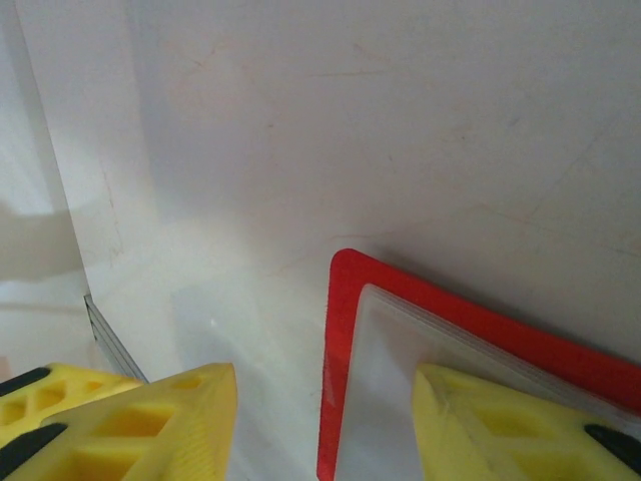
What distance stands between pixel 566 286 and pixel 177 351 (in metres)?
0.276

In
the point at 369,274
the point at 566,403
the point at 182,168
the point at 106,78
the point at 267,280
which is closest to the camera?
the point at 566,403

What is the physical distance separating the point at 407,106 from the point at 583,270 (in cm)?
5.1

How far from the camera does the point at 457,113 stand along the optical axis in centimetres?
8.5

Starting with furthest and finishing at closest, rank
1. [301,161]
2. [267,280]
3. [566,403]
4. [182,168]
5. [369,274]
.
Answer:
[182,168]
[267,280]
[301,161]
[369,274]
[566,403]

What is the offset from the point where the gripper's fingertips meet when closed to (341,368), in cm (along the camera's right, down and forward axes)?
(0.5, 0.5, 2.6)

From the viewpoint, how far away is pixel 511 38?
0.073m

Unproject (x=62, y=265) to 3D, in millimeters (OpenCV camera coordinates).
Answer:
(-352, 34, 537)

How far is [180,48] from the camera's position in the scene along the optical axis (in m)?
0.168

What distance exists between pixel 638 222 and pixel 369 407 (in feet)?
0.266

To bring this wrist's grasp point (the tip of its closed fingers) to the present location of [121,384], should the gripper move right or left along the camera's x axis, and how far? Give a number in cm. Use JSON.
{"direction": "left", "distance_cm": 7.3}

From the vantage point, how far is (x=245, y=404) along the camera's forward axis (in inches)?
8.71

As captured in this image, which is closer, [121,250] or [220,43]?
[220,43]

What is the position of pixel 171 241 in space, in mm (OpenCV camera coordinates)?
(-90, 0, 240)

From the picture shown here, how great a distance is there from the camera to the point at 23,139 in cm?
46.4

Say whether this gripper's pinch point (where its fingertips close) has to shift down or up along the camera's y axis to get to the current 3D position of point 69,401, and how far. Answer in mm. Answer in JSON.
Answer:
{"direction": "down", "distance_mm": 24}

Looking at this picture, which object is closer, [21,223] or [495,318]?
[495,318]

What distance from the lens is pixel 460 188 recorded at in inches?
3.51

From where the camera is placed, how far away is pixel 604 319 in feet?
0.243

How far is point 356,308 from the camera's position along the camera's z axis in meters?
0.107

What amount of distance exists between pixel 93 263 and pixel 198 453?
454 mm

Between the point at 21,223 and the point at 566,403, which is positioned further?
the point at 21,223

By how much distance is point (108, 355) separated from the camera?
54.2cm

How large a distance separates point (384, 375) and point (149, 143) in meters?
0.189

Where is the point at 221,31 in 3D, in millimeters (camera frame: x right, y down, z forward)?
(-35, -76, 142)

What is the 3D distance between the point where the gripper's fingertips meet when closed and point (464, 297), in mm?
40
